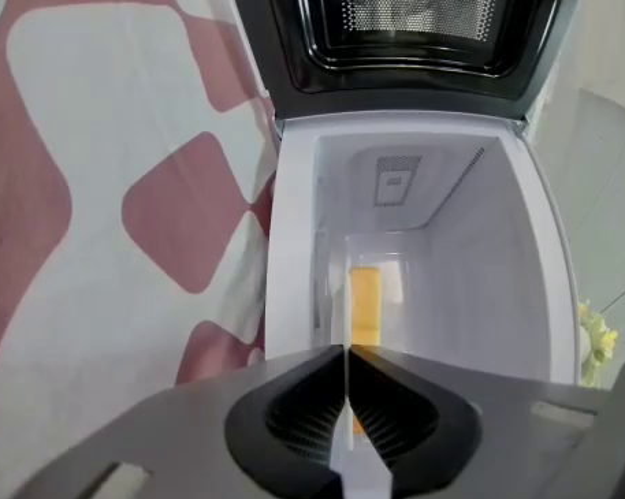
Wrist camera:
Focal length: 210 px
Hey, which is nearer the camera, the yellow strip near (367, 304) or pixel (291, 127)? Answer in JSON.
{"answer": "yellow strip near (367, 304)"}

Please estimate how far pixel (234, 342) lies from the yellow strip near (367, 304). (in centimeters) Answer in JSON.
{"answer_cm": 9.0}

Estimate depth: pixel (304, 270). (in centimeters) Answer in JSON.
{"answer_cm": 14.0}

